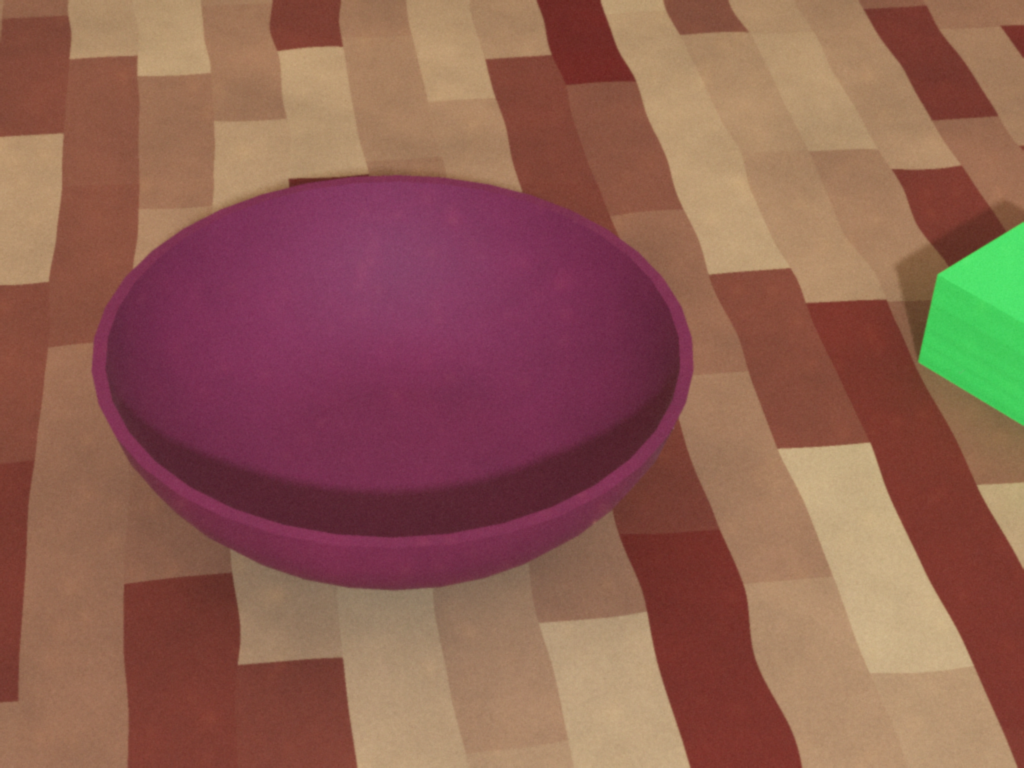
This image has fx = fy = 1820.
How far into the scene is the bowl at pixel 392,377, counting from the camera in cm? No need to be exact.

46 centimetres

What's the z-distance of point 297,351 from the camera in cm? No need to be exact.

46 centimetres

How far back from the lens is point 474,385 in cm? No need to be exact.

46 centimetres

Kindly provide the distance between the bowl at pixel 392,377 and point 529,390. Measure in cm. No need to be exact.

4 centimetres

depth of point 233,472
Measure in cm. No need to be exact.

43 centimetres

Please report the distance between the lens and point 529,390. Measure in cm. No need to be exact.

45 centimetres

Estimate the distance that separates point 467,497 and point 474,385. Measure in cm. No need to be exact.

4 centimetres

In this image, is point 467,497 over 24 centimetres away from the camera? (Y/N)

Y

